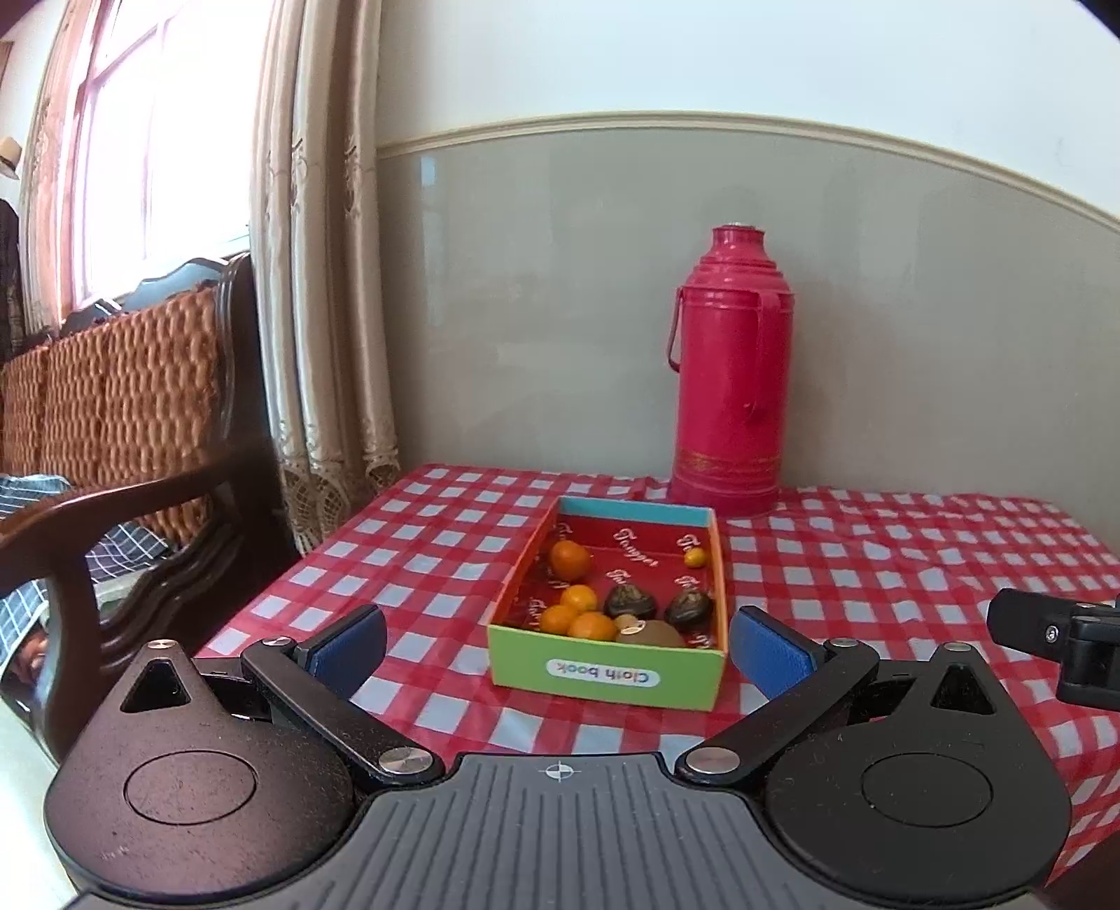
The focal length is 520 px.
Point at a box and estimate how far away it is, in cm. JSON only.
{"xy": [635, 542], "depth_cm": 55.3}
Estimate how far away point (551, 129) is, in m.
0.65
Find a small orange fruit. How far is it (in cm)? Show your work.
Location: (569, 561)
Endpoints: (549, 550), (587, 571)
Size in pixels = √((587 − 549)² + (571 − 550)²) = 43 px
Actual size ≈ 4.0 cm
Distance from the camera = focal length × actual size ÷ size in pixels = 520 × 4.0 ÷ 43 = 48.4 cm
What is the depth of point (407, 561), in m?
0.54
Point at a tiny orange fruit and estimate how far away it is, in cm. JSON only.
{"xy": [558, 617], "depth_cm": 40.0}
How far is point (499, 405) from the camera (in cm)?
82.0
